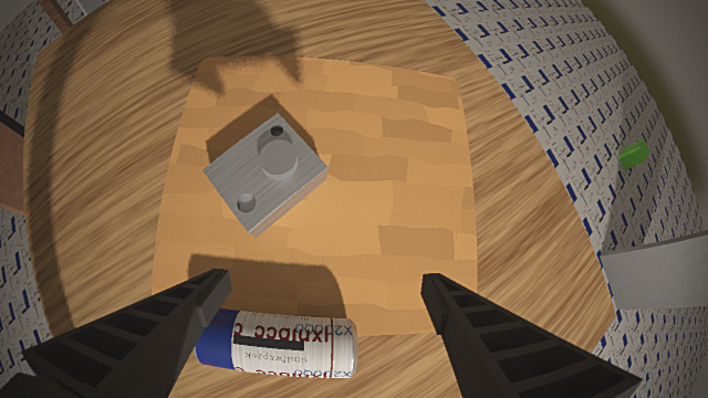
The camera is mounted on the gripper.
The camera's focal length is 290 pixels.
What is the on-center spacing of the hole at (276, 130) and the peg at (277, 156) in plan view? 3.3 cm.
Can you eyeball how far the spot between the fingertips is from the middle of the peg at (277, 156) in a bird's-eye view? 10.5 cm.
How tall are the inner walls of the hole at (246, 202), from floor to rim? 0.9 cm.
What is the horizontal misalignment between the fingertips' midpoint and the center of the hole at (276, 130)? 13.7 cm.
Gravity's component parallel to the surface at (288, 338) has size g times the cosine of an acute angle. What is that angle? 63°.
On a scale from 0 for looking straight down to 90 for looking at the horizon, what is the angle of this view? 17°.
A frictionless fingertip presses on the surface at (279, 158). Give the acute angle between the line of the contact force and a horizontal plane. 90°.
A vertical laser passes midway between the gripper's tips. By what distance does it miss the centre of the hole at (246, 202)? 8.8 cm.
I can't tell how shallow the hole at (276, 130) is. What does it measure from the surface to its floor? 1.4 cm.
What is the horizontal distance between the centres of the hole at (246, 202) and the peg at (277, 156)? 4.6 cm.
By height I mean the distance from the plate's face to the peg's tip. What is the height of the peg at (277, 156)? 1.4 cm.
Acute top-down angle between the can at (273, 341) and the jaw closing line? 2°.
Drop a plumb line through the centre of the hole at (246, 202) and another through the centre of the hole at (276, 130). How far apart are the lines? 7.2 cm.
